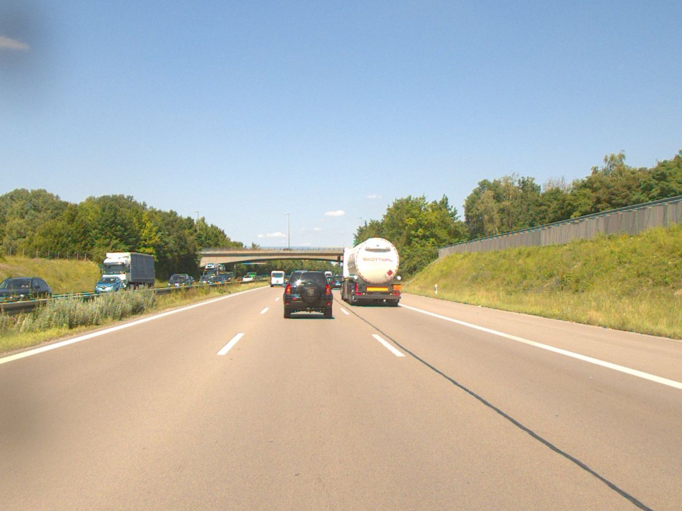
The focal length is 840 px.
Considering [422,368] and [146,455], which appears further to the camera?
[422,368]

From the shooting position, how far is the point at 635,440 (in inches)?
318

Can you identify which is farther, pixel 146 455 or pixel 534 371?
pixel 534 371

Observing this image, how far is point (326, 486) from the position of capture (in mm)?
6215

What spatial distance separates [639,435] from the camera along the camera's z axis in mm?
8275

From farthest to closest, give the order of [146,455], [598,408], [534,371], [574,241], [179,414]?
[574,241], [534,371], [598,408], [179,414], [146,455]

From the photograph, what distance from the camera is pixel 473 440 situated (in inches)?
313

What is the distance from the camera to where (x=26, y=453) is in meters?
7.03

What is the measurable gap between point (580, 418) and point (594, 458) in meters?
2.17

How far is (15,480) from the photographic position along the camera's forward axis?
6077 millimetres

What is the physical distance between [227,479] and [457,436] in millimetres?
2649

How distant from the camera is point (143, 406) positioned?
9683 millimetres

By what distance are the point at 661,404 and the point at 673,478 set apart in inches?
162

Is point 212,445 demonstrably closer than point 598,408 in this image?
Yes

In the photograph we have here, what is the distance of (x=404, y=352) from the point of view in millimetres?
17030

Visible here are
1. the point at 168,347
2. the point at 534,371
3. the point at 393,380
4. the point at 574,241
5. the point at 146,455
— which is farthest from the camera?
the point at 574,241

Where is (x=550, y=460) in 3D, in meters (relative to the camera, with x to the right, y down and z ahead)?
(1.77, 1.65, 7.11)

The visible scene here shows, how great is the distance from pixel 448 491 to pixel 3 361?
10.8 meters

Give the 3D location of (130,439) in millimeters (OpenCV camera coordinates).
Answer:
(-1980, 1646, 7803)

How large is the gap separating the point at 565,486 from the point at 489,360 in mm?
9494

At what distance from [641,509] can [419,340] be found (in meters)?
14.5

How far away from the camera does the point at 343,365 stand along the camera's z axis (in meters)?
14.5

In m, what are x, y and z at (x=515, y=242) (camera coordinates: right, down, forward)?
(15.74, -1.09, 76.09)
